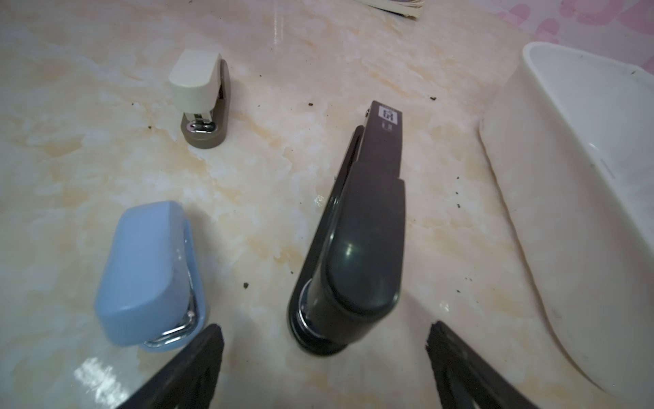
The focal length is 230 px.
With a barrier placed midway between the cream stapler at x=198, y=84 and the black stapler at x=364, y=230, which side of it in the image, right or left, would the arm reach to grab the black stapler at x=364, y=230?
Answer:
Right.
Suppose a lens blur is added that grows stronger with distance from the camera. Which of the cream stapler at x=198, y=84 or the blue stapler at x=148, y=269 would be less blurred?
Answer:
The blue stapler.
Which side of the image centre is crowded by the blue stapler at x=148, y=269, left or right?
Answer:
Left.
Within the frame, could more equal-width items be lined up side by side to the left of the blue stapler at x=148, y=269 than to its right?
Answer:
No.
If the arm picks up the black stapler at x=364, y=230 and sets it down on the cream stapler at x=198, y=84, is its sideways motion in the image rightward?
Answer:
No.
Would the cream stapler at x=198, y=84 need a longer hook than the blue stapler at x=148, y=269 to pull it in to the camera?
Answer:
Yes.
